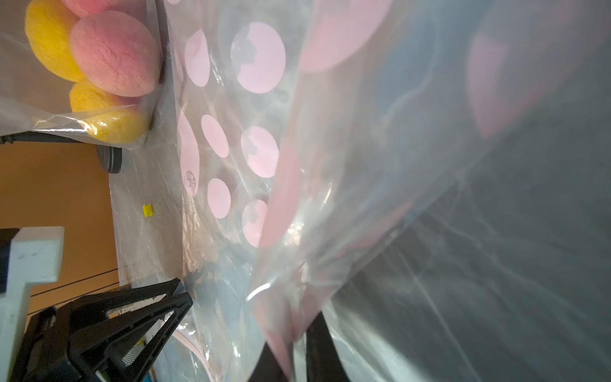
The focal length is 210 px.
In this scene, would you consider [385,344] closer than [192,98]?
Yes

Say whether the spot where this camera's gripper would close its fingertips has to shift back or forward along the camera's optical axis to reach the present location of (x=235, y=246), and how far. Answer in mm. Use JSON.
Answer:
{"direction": "forward", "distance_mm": 51}

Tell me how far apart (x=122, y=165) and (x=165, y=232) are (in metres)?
0.197

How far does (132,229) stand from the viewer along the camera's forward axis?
35.4 centimetres

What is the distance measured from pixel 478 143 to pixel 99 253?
68.6cm

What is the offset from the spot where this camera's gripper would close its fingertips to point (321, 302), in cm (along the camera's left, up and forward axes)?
(-1.0, 0.0, 0.6)

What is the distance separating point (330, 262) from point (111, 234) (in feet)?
2.003

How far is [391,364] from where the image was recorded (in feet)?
0.284

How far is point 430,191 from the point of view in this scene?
0.071 meters

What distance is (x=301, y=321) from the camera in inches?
2.99

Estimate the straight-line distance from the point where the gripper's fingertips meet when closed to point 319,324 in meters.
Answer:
0.021

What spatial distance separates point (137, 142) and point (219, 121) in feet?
0.572

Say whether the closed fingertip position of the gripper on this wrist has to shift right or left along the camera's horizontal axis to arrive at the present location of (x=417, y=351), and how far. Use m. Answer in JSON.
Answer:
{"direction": "right", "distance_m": 0.044}

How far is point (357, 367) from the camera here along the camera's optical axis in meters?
0.097

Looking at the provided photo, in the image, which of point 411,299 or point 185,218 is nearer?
point 411,299

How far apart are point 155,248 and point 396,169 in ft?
1.013

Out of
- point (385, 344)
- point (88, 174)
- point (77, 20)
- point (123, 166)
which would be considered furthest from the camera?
point (88, 174)

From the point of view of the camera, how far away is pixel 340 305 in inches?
3.94

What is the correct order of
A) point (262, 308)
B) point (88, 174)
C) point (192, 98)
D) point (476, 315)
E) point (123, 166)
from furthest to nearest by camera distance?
1. point (88, 174)
2. point (123, 166)
3. point (192, 98)
4. point (262, 308)
5. point (476, 315)

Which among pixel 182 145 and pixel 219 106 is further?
pixel 182 145

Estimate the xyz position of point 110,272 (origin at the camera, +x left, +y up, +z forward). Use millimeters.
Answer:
(454, -193, 516)

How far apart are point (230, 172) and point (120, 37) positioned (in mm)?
137

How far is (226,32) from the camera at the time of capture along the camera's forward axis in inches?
5.04

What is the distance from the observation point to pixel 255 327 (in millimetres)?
144

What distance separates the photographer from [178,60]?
18.2 centimetres

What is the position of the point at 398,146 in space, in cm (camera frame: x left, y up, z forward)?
(-3.5, 1.3, 7.5)

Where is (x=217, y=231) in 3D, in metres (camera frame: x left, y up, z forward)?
(0.061, -0.032, 0.161)
